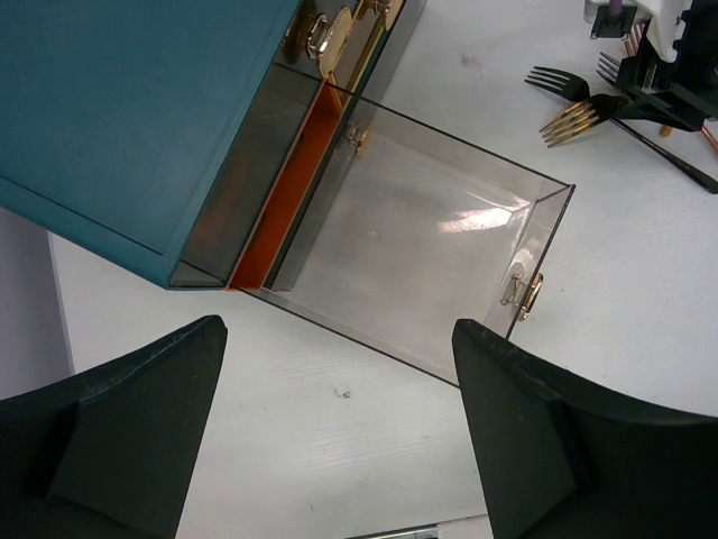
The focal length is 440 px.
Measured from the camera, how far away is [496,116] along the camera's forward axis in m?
0.435

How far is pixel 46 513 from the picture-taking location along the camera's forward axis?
2.66 inches

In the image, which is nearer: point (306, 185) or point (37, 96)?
point (37, 96)

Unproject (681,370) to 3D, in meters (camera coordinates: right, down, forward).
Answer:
(0.304, 0.087, 0.403)

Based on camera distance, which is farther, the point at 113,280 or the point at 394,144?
the point at 113,280

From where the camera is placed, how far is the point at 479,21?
442 millimetres

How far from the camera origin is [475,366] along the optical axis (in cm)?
12.6

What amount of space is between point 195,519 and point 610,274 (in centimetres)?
48.1

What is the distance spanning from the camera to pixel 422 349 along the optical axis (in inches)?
16.98

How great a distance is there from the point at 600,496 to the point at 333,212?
40.1 centimetres

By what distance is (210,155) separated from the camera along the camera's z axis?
219 millimetres

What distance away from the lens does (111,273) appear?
476 millimetres

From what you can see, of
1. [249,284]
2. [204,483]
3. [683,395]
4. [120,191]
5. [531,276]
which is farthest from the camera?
[204,483]

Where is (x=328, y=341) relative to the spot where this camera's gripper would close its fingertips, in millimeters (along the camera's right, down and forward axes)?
(-21, 49, 293)

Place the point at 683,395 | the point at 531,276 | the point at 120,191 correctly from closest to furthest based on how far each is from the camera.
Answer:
the point at 120,191 < the point at 531,276 < the point at 683,395

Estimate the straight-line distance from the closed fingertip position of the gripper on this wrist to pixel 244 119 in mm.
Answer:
128

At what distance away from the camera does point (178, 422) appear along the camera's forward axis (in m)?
0.113

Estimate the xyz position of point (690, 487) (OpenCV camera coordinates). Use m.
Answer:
(0.039, 0.025, 0.050)

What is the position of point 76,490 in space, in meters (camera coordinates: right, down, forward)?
(-0.046, 0.035, 0.071)

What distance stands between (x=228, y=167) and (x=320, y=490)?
34.2cm

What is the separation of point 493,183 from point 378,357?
205mm

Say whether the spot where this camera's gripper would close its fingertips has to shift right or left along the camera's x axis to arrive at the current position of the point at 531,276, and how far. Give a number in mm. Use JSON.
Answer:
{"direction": "right", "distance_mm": 131}

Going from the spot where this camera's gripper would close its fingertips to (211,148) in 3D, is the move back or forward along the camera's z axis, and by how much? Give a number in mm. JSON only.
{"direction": "forward", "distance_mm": 70}

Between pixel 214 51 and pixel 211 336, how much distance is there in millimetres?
162

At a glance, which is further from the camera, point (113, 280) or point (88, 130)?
point (113, 280)

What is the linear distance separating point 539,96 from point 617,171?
0.106 m

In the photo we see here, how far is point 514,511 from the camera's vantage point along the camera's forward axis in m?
0.095
